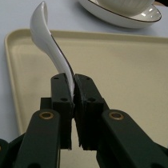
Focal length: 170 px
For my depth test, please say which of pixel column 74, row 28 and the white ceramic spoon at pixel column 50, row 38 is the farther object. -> pixel column 74, row 28
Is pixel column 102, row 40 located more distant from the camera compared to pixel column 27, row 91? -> yep
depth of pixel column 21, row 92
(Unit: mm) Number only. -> 157
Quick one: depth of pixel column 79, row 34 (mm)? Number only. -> 249
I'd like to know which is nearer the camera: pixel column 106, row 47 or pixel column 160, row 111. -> pixel column 160, row 111
